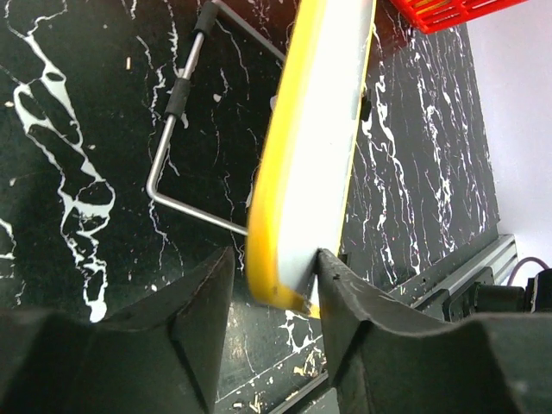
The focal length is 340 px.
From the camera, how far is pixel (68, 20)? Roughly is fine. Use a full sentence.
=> Relative to the camera, pixel (68, 20) sits at a depth of 17 centimeters.
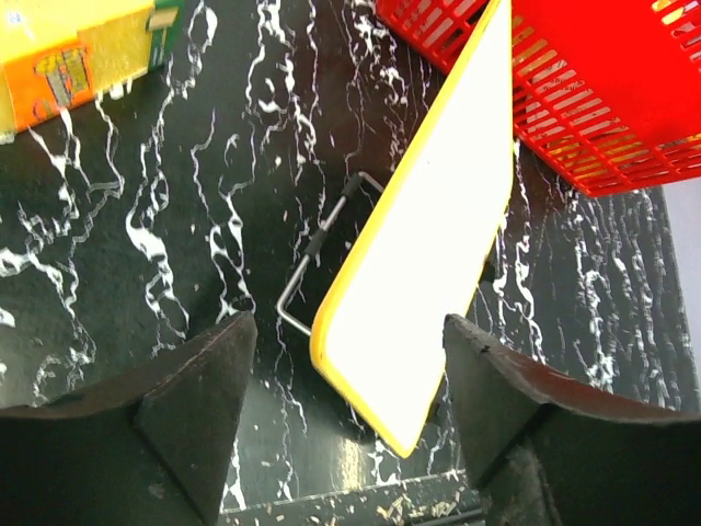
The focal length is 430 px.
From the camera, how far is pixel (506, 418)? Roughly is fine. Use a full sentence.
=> Relative to the camera, pixel (506, 418) sits at a depth of 9 centimeters.
